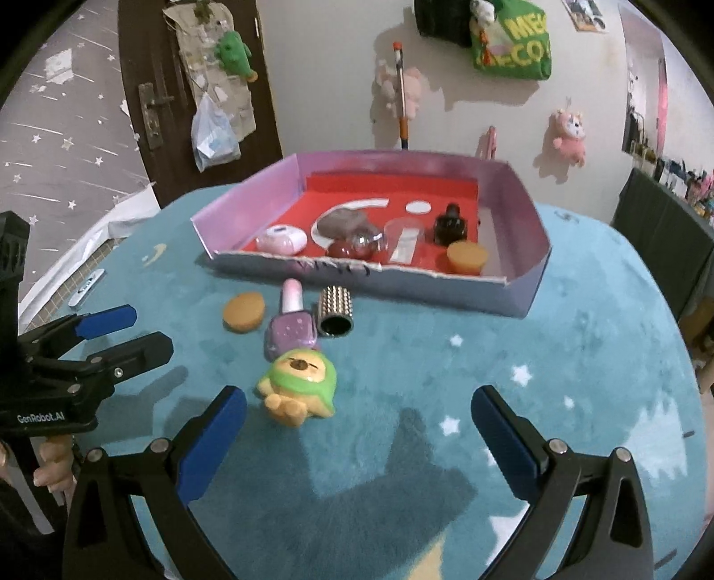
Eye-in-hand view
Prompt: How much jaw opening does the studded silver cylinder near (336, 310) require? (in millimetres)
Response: 25 millimetres.

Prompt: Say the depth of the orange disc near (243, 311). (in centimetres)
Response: 20.7 centimetres.

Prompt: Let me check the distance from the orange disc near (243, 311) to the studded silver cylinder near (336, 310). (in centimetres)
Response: 7.9 centimetres.

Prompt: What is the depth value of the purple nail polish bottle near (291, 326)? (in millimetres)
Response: 185 millimetres.

